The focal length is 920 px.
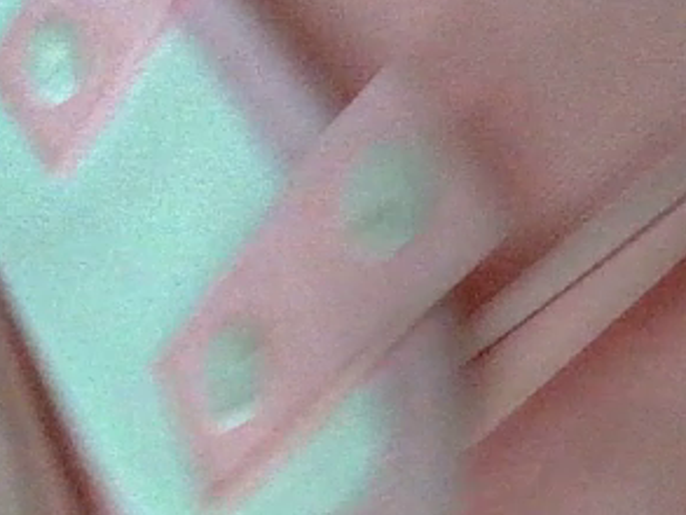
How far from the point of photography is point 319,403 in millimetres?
135

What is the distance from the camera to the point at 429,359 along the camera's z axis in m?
0.127

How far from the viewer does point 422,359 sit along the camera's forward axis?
128 millimetres

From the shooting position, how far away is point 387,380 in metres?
0.130
